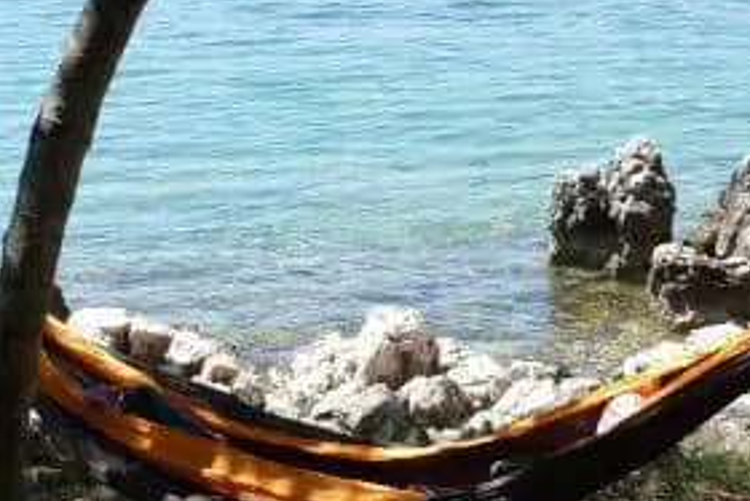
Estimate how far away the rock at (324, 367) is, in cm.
740.6
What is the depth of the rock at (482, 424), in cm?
629.9
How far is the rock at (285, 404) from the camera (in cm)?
691.8
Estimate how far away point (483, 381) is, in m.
6.992
